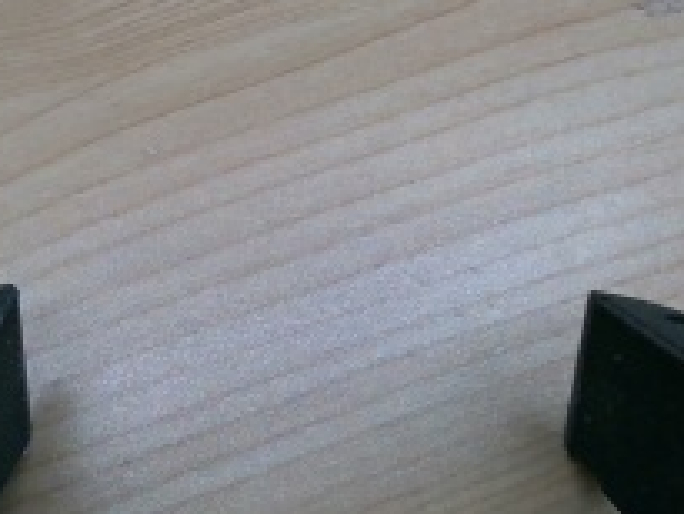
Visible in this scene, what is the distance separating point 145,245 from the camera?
0.121 m

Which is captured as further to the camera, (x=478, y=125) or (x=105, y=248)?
(x=478, y=125)

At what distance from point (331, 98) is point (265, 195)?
26 millimetres

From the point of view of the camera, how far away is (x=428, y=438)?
0.369 feet

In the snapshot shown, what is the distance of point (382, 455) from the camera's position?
0.110 metres

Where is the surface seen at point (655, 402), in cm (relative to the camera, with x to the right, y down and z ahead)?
(3.3, 1.6, 8.3)

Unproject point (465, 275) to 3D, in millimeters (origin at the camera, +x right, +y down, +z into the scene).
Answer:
(20, 3, 127)

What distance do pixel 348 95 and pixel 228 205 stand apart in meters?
0.034

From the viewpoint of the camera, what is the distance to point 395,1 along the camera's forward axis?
0.514 ft

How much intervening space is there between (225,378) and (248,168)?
0.132 feet

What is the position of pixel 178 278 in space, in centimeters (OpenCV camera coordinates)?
(-2.8, 0.4, 11.9)

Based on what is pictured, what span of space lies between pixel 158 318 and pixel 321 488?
0.122ft

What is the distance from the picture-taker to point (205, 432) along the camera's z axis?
0.108 meters

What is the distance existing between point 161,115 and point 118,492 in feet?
0.229

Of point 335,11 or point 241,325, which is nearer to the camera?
point 241,325

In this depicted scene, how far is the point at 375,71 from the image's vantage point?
0.147 m

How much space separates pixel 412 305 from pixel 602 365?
0.121ft

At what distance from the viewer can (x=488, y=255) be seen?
130 millimetres

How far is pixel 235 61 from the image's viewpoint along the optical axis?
143mm

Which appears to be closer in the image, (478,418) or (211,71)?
(478,418)

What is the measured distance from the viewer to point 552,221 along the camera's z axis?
135 millimetres
